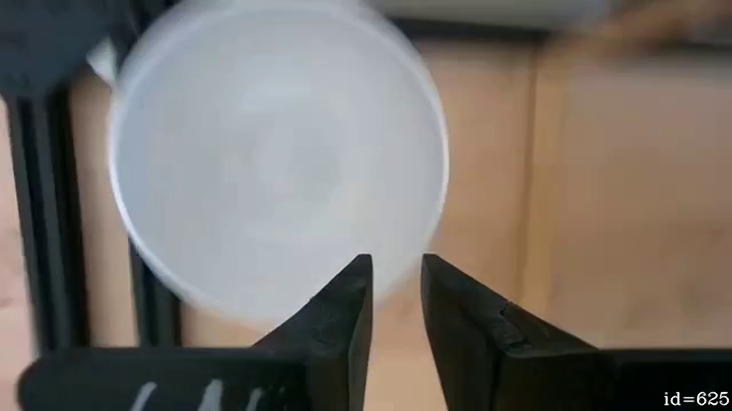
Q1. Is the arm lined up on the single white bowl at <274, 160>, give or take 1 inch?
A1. No

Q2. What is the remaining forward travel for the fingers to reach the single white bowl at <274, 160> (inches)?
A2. 5.1

